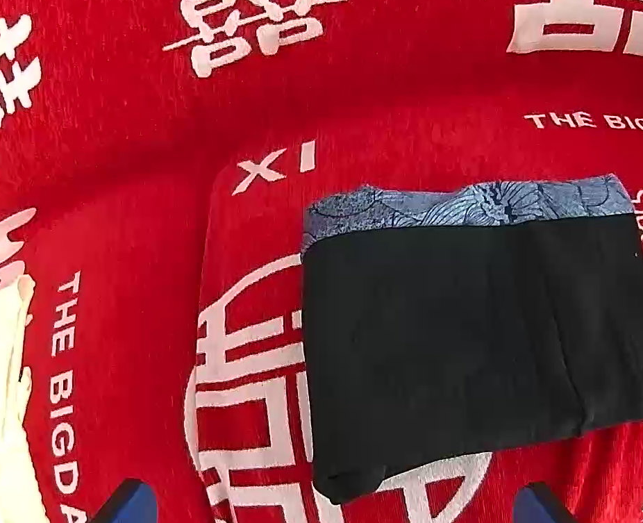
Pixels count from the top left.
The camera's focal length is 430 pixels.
1. How far off is the sofa seen at (398, 92) from the black pants seen at (480, 342)?
1) 23.4 in
2) 42.0 in
3) 7.3 in
4) 13.1 in
4
2. How far off is the surface at (137, 320) from the surface at (32, 294)?
1) 3.5 in
2) 7.0 in
2
3. How far off is the surface at (214, 426) from the surface at (122, 510)?
1) 23.6 in
2) 11.4 in
2
4. How far off is the surface at (91, 106) from the surface at (479, 330)?
1) 18.3 in
2) 29.8 in
3) 48.6 in
1
5. What's the camera depth reading for the black pants seen at (480, 342)?
1) 2.5 in
2) 21.5 in
3) 10.5 in
4) 5.1 in
3
6. What's the range from the camera to the sofa seen at (398, 92)?
1) 36.8 in
2) 139.9 in
3) 18.9 in
4) 71.7 in
3
7. Could you estimate how far the surface at (479, 330) is from the camera?
1) 16.3 in
2) 7.0 in
3) 10.7 in
4) 4.5 in
3
8. What depth does the camera see the surface at (137, 320) at?
1) 8.3 in
2) 16.6 in
2
